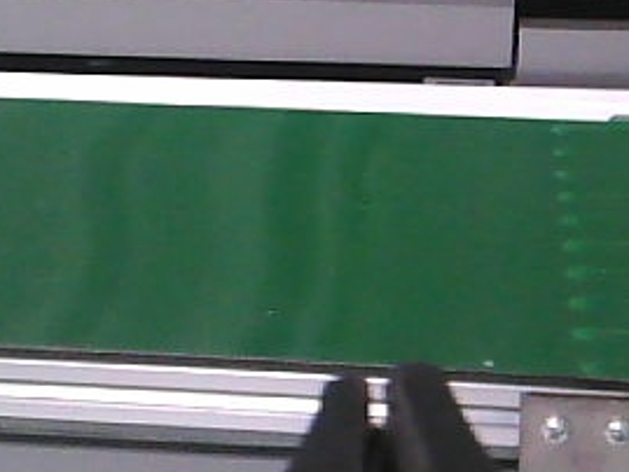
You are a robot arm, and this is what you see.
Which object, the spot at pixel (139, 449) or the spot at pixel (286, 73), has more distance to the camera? The spot at pixel (286, 73) is farther.
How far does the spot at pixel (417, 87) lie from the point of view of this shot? I'd estimate 60.5 cm.
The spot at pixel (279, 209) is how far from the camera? The camera is 36.9 cm from the spot at pixel (279, 209).
